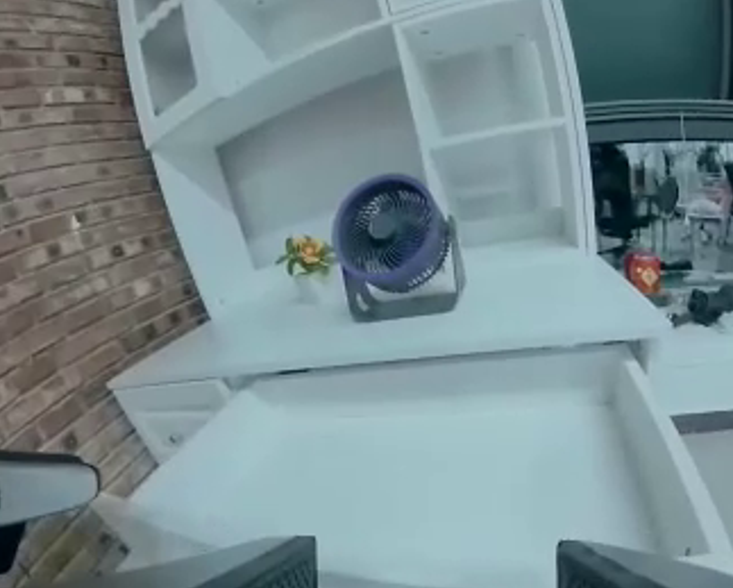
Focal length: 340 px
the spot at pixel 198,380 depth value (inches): 21.2
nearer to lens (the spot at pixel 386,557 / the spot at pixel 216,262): spot at pixel 386,557
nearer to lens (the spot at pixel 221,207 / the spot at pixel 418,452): spot at pixel 418,452
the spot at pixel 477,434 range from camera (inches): 15.0
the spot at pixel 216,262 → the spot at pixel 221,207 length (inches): 7.1
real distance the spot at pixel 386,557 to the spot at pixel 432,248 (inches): 13.8
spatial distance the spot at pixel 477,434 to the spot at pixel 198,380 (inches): 17.5
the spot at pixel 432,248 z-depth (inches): 17.0
